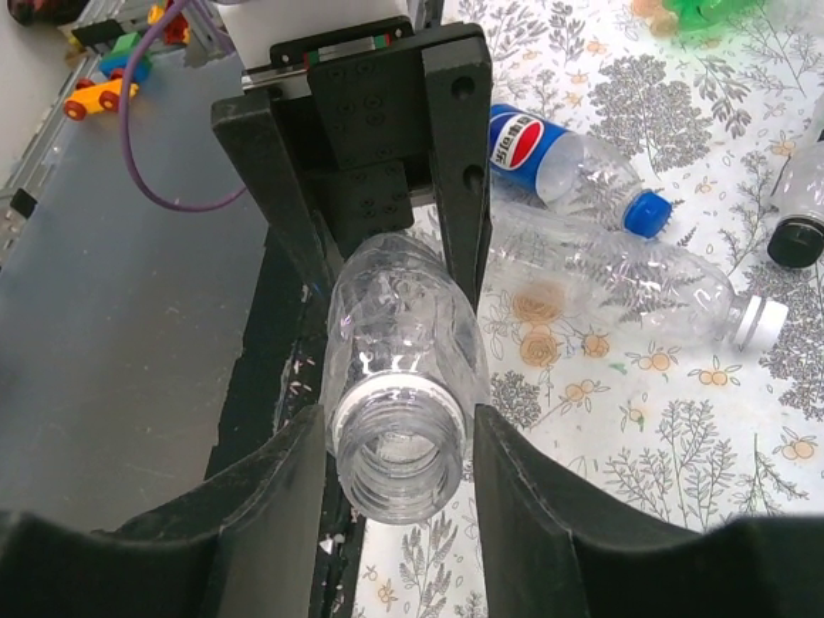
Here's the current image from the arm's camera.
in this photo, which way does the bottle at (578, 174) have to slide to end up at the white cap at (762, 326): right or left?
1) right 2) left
1
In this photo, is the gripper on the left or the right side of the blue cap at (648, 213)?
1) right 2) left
2
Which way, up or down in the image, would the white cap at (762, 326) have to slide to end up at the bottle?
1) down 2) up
2
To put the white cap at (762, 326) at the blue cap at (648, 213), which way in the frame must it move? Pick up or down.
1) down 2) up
2
